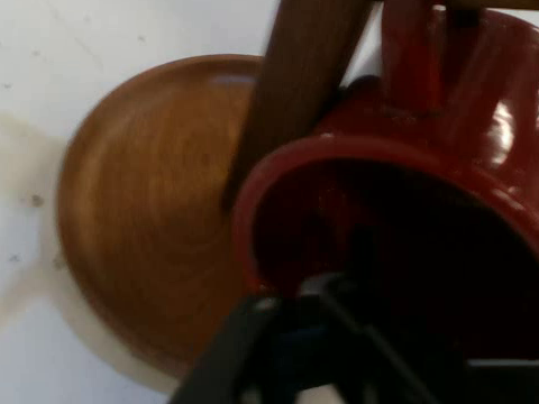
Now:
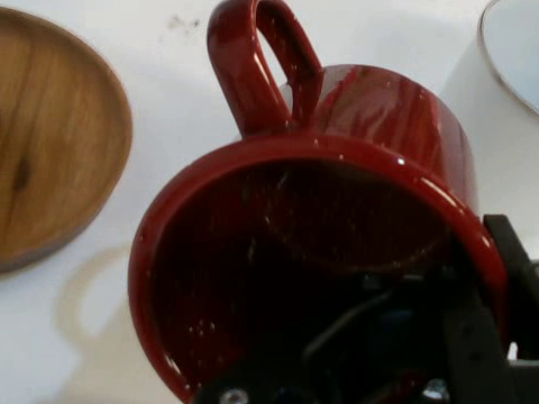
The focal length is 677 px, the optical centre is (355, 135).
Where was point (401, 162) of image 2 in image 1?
moved
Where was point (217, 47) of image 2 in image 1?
moved
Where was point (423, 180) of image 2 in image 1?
moved
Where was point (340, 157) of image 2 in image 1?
moved
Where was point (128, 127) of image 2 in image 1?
hidden
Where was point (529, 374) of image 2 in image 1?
on the gripper
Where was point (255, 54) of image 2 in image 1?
moved
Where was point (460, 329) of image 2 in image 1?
on the gripper
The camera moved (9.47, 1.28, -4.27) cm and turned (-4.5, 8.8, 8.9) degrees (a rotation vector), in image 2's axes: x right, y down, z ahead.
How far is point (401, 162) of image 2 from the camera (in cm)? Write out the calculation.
Same point in image 1: it moved, so can't triangulate
Depth ≈ 13.6 cm
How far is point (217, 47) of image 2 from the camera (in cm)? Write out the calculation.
Same point in image 1: it moved, so can't triangulate
Depth ≈ 14.6 cm
